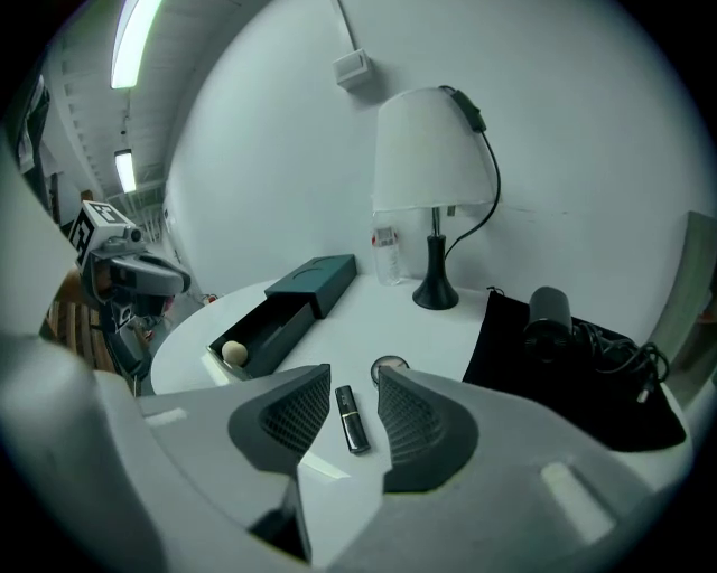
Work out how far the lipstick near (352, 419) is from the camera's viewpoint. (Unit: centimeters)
Relative to the camera, the lipstick near (352, 419) sits at a depth of 15.2 centimeters.

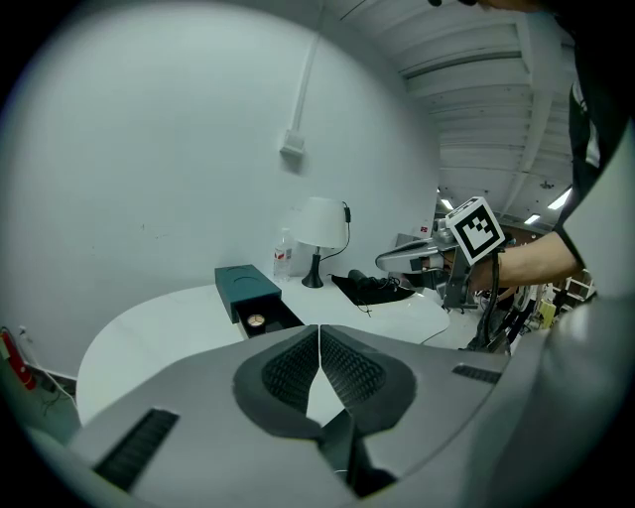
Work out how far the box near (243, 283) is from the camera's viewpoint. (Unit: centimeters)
Relative to the camera, the box near (243, 283) sits at a depth of 43.2 centimeters.

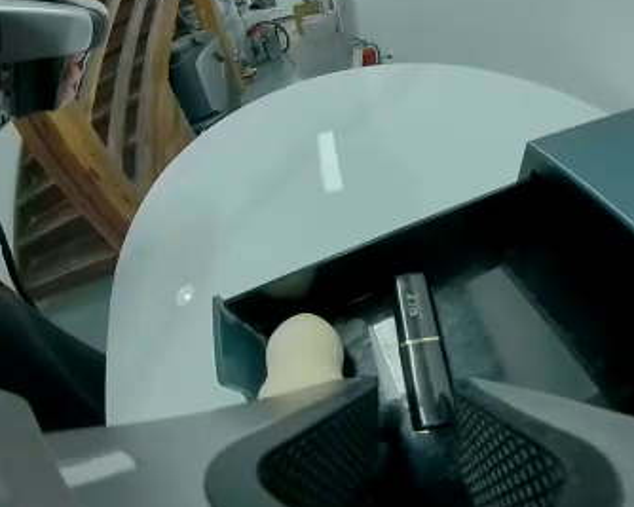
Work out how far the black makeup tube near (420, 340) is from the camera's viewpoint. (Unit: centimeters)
Relative to the camera, the black makeup tube near (420, 340) sits at a depth of 12.6 centimeters.

